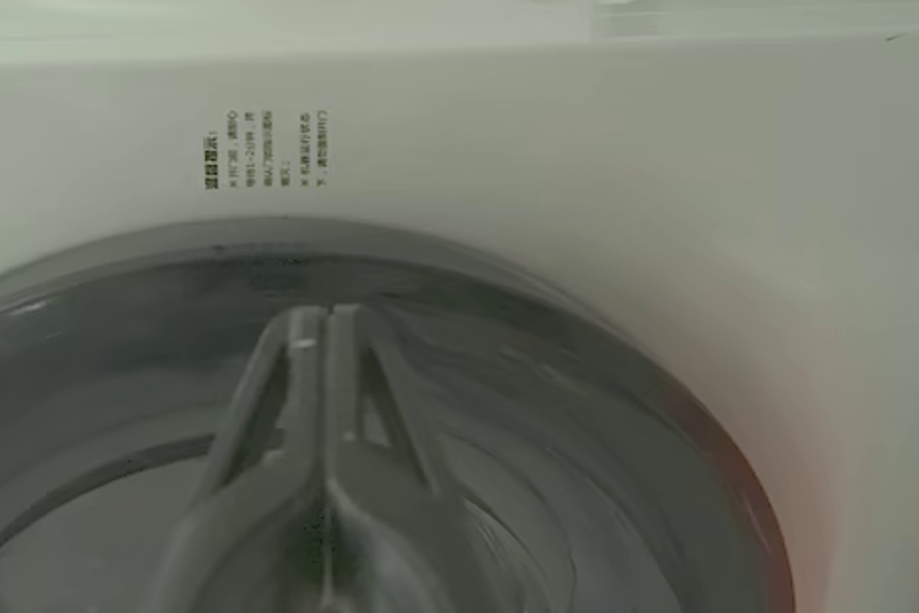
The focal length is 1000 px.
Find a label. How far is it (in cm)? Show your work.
Position in the image: (264, 151)
Endpoints: (202, 148), (332, 148)
Size in the image = 332 - 202 = 130 px
True size ≈ 4.9 cm
Depth = focal length · true size / size in the image = 1000 · 4.9 / 130 = 37.7 cm
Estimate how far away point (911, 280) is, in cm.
43.7
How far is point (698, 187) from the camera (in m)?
0.41
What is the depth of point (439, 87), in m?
0.38
